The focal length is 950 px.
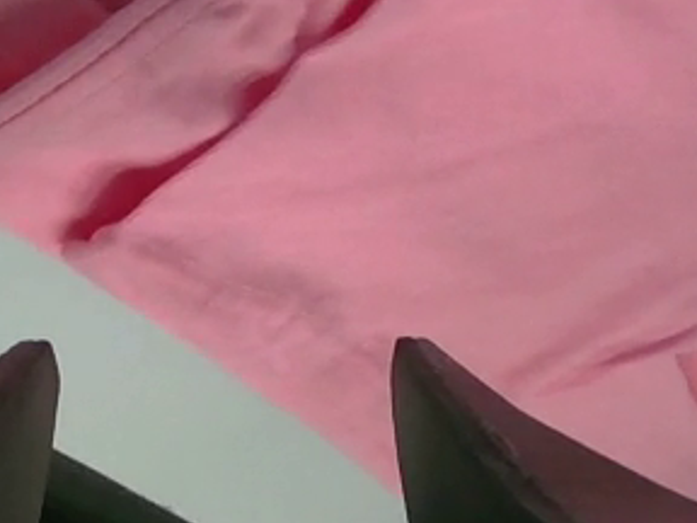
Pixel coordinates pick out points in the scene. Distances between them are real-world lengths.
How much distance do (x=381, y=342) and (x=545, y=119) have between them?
79 millimetres

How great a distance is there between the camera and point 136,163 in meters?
0.187

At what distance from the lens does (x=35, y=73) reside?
0.154m

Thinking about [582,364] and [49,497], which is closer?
[49,497]

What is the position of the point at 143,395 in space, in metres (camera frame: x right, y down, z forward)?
(-0.057, 0.037, 0.258)

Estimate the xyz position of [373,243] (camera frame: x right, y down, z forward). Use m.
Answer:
(0.005, -0.005, 0.241)

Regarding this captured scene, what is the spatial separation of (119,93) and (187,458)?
0.152 meters

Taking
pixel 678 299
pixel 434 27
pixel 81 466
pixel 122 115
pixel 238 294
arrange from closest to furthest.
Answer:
pixel 122 115 → pixel 434 27 → pixel 238 294 → pixel 81 466 → pixel 678 299

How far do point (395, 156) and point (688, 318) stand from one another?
157mm

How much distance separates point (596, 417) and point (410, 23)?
219 millimetres

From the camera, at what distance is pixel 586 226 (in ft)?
0.900

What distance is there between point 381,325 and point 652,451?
19.1 centimetres

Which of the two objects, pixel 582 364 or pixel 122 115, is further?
pixel 582 364

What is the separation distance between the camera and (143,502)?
296 millimetres

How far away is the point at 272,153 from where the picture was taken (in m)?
0.197

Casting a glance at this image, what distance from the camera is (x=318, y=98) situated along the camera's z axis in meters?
0.193

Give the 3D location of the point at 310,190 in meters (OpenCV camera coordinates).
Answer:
(-0.009, -0.016, 0.213)

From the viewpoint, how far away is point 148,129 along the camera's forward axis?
0.177 m

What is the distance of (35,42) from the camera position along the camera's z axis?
0.161m

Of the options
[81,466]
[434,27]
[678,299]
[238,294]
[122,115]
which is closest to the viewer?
[122,115]

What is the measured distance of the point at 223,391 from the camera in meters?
0.271

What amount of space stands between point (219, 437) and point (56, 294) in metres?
0.086

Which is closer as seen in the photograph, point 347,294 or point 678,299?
point 347,294
